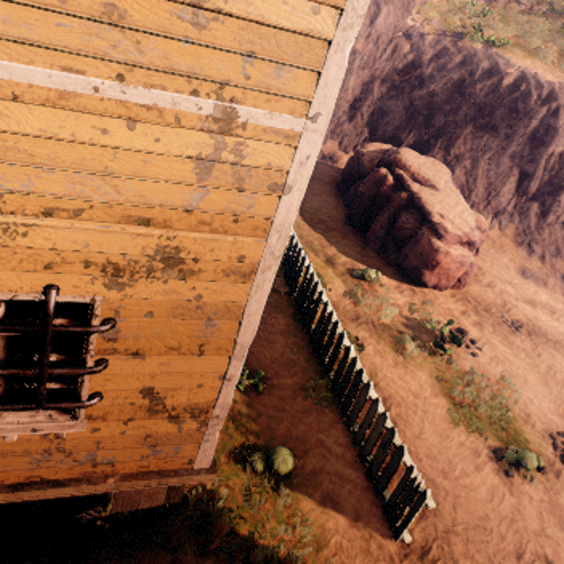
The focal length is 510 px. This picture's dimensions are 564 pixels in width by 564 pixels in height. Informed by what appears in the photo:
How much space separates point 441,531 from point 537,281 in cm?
876

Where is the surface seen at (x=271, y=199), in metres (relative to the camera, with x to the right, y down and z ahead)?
(-0.08, -0.65, 3.91)

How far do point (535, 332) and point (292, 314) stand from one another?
596 cm

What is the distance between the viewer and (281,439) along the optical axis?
7.72 meters

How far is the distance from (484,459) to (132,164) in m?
7.46

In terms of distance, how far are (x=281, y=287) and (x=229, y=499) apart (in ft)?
14.3

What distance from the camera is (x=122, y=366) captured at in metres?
4.63

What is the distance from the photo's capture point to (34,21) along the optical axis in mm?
2715

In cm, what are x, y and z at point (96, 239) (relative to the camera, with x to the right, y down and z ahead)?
(-133, -33, 373)

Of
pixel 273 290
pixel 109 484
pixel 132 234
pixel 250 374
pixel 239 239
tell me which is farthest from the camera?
pixel 273 290

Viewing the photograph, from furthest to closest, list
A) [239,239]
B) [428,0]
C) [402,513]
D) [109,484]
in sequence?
[428,0] > [402,513] > [109,484] > [239,239]

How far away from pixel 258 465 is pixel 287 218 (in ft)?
13.8

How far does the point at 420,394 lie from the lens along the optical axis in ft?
30.1

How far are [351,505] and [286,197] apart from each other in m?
4.95

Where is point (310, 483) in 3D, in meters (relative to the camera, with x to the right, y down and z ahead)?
(0.39, 2.61, 7.35)

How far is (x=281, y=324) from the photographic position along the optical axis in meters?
9.60

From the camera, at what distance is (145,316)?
170 inches

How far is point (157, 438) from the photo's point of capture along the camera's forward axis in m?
5.41

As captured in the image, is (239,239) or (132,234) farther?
(239,239)

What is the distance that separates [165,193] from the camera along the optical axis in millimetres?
3634

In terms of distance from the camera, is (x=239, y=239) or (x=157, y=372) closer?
(x=239, y=239)

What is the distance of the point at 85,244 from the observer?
3731 mm

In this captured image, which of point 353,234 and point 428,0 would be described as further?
point 428,0
